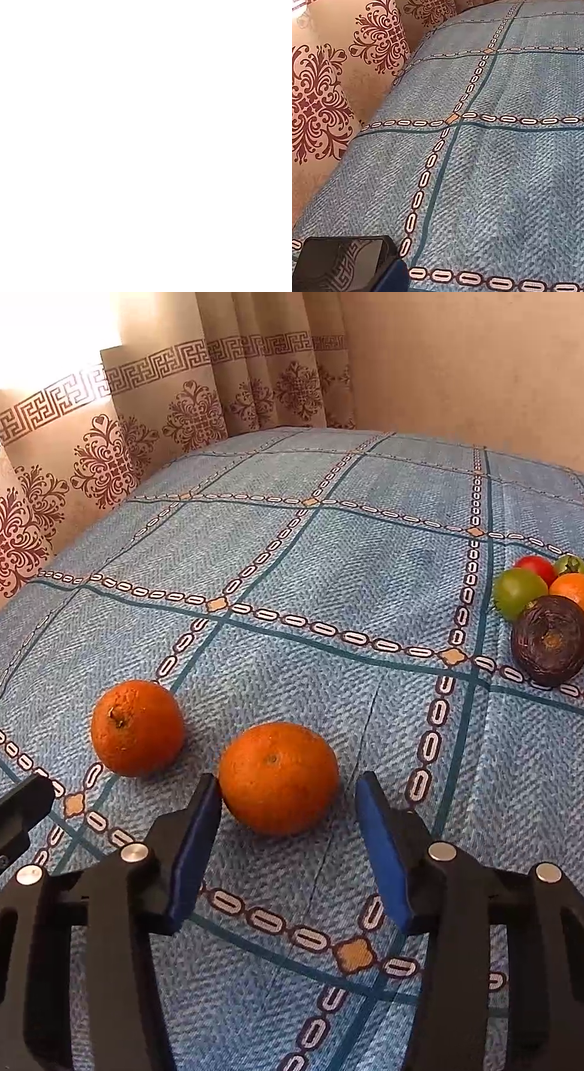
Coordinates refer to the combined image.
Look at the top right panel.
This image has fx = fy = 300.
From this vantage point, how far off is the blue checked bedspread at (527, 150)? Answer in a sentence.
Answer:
Judging by eye, the blue checked bedspread at (527, 150) is 19 cm from the camera.
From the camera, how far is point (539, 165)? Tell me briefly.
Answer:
The depth at point (539, 165) is 18 cm.
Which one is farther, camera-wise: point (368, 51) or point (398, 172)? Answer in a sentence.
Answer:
Of point (368, 51) and point (398, 172), the more distant from the viewpoint is point (368, 51).
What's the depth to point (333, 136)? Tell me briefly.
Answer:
The camera's distance to point (333, 136) comes out to 32 cm.
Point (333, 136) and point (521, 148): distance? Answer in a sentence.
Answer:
A straight line from point (333, 136) to point (521, 148) would be 21 cm long.
